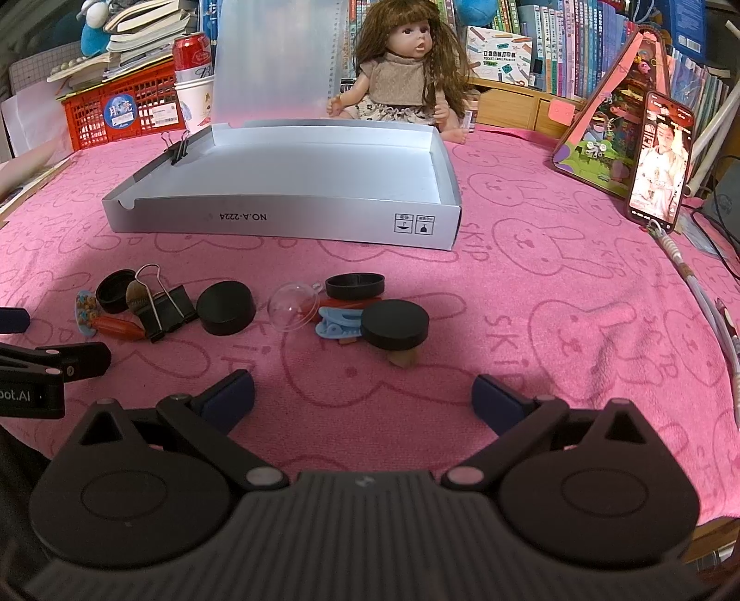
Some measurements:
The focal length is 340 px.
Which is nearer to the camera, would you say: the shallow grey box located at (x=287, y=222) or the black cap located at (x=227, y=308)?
the black cap
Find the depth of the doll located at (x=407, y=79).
approx. 43.6 centimetres
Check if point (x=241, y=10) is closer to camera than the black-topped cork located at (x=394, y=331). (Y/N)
N
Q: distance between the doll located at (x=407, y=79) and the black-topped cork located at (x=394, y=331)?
approx. 43.8 centimetres
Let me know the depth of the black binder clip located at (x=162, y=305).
approx. 17.2 centimetres
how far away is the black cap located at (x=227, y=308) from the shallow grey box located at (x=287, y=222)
approx. 8.4 centimetres
